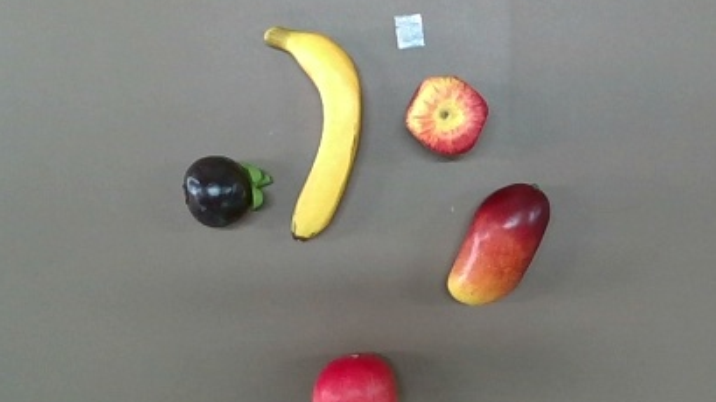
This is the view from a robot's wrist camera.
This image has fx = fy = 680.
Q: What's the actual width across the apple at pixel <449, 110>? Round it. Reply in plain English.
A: It measures about 6 cm.
